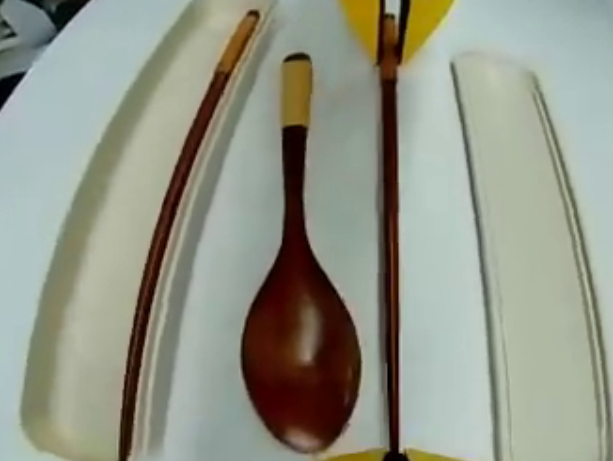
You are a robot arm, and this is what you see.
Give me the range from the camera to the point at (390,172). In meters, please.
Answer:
about 0.166 m
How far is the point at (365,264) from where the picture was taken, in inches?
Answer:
about 5.8 in
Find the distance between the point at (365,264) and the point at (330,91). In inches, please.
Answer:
about 3.7 in
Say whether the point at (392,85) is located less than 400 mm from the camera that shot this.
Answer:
yep
